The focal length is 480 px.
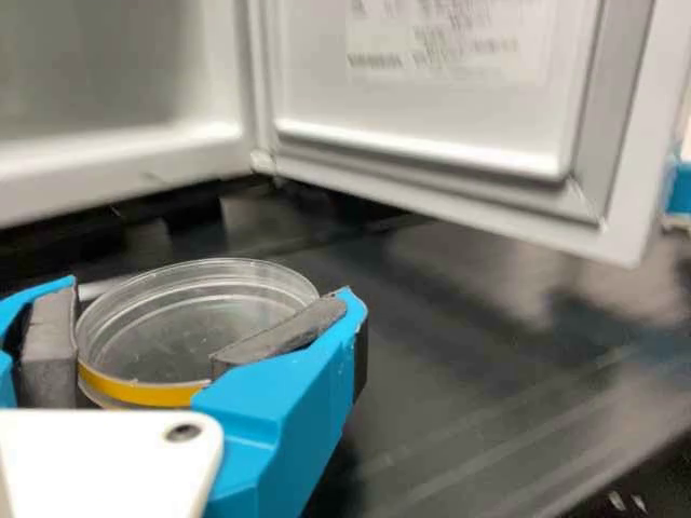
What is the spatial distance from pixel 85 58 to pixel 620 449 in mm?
641

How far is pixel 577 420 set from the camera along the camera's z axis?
0.201 m

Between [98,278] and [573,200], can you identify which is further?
[98,278]

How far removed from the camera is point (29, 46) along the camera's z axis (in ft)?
1.734

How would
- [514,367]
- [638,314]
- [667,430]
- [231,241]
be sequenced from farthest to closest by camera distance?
1. [231,241]
2. [638,314]
3. [514,367]
4. [667,430]

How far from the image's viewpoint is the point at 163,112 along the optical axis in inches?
20.76

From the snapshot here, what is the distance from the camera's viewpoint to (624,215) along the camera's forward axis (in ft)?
0.782

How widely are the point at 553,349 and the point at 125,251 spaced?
12.16 inches

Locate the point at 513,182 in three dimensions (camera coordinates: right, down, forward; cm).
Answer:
(9.7, -4.1, 27.6)

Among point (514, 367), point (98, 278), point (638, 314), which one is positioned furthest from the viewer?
point (98, 278)

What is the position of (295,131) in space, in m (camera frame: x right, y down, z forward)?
(-0.039, -0.104, 0.406)

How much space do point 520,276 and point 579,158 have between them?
0.100 metres

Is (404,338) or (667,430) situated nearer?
(667,430)

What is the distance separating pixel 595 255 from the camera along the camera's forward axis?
0.255 meters

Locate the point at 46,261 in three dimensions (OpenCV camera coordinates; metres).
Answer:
(-0.215, 0.004, 0.357)

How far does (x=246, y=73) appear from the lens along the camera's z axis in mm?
439

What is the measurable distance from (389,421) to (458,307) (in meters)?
0.107

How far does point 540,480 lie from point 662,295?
0.185 meters

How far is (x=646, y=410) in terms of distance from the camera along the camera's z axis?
20.6 centimetres

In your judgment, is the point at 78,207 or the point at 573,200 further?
the point at 78,207

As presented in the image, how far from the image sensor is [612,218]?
24.3 centimetres

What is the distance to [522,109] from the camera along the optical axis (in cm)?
26.0

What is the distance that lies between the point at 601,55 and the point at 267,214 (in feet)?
1.006
